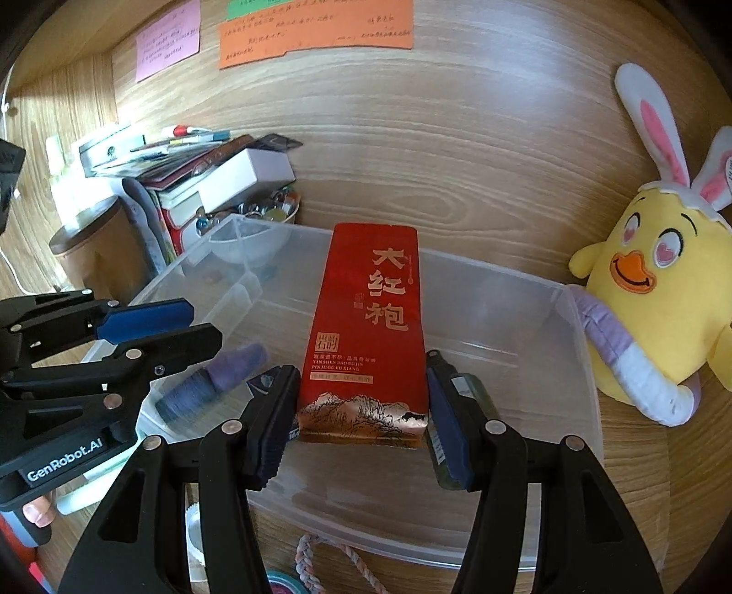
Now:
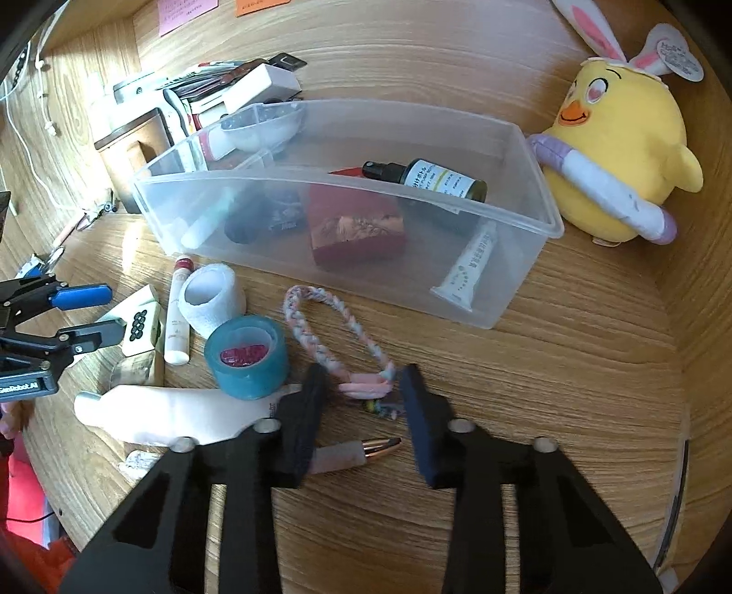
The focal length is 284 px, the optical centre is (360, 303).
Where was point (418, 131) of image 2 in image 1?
[450, 290]
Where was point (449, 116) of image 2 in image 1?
[492, 277]
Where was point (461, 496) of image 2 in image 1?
on the gripper
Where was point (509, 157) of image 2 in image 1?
[556, 337]
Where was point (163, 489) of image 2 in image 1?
on the gripper
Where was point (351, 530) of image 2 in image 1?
out of view
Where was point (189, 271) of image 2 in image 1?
hidden
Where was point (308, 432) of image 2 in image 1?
on the gripper
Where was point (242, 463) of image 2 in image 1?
on the gripper
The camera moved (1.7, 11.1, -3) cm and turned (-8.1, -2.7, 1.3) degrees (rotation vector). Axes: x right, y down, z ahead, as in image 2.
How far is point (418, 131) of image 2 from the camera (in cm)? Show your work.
Same point in image 1: (450, 290)
Lens distortion: too large to triangulate
Estimated depth ≈ 20.4 cm
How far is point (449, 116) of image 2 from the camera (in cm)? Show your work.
Same point in image 1: (492, 277)
Lens distortion: too large to triangulate
Estimated depth ≈ 18.4 cm
